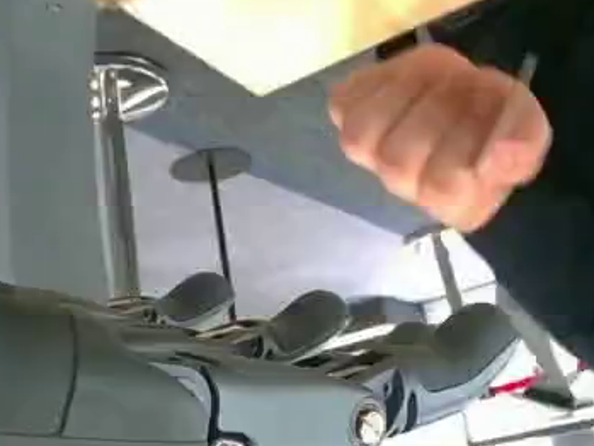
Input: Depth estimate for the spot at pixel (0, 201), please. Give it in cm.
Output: 123.5cm.
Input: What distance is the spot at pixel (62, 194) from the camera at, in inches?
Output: 51.4in.
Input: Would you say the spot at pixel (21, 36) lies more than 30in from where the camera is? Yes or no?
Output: Yes.
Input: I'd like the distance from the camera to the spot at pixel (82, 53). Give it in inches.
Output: 57.2in.
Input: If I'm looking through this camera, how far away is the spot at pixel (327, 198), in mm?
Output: 3181mm.
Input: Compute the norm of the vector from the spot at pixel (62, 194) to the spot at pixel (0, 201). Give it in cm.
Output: 10.8cm.
